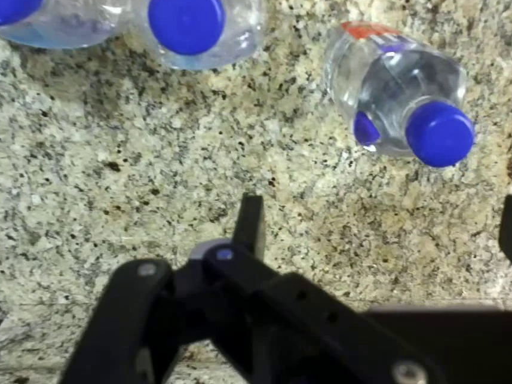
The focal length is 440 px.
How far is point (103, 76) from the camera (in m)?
0.351
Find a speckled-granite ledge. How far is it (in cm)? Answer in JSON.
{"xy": [113, 149], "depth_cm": 37.9}
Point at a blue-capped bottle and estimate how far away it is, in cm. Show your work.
Position in the image: (395, 83)
Endpoints: (385, 154), (413, 40)
Apparent size = sqrt((413 - 385)^2 + (154 - 40)^2) = 117 px
Real size ≈ 6.7 cm
Depth = focal length * real size / apparent size = 440 * 6.7 / 117 = 25.2 cm
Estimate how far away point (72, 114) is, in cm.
36.1
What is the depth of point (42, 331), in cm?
41.1
